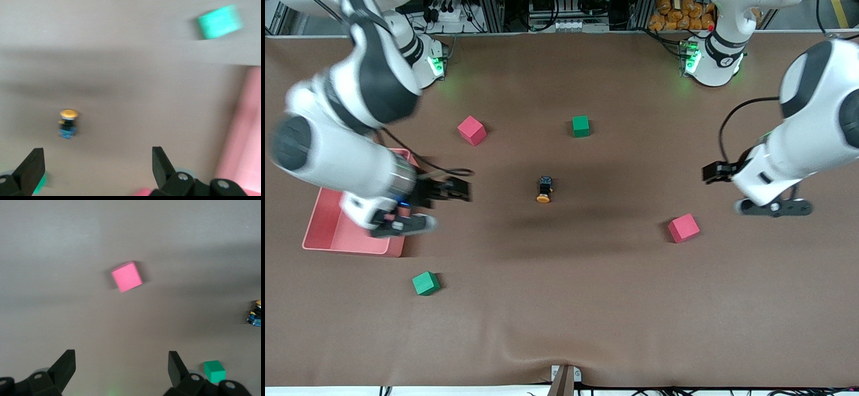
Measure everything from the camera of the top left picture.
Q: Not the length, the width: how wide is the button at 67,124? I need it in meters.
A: 0.051m
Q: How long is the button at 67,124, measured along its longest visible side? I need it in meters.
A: 0.086m
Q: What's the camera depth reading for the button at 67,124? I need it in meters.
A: 0.516m
